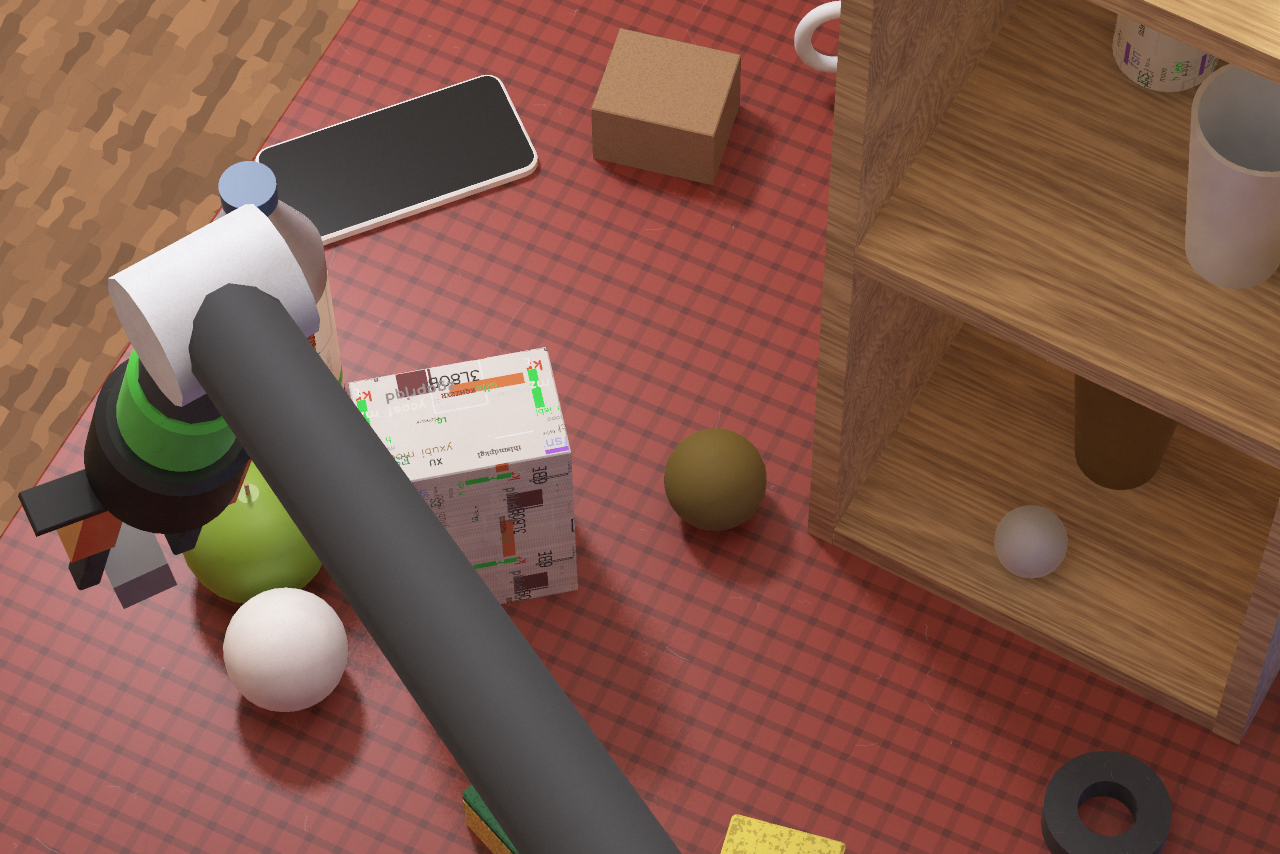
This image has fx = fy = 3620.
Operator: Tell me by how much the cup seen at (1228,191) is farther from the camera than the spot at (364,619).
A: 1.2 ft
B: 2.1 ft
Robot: A
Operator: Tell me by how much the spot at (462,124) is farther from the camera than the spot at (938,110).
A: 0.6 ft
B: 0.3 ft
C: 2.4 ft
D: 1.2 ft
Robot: D
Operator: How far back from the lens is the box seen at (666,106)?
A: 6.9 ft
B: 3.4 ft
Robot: A
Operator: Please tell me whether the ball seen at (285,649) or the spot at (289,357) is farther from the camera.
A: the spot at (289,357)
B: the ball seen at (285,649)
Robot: B
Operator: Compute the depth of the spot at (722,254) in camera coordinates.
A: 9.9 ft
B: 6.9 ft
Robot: B
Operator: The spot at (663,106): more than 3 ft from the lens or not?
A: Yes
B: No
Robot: A
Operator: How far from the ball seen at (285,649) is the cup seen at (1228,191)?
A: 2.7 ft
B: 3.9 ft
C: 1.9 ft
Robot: C
